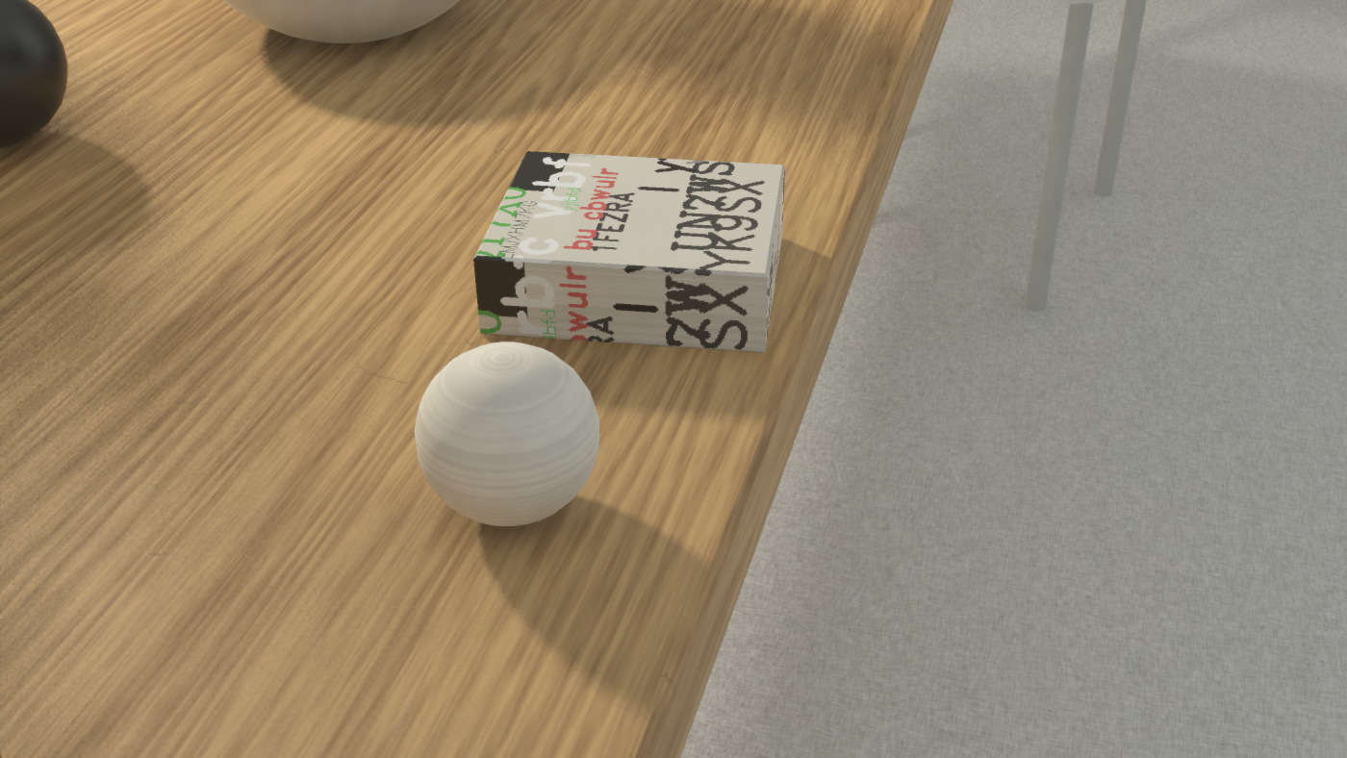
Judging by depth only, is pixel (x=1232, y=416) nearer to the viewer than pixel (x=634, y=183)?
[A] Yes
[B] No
[B] No
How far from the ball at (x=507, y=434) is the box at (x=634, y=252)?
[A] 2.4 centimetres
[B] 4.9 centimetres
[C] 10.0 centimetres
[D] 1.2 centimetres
[C] 10.0 centimetres
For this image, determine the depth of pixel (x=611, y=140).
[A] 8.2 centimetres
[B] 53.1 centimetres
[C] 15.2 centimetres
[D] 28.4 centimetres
[B] 53.1 centimetres
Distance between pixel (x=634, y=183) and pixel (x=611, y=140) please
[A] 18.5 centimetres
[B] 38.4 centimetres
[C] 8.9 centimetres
[C] 8.9 centimetres
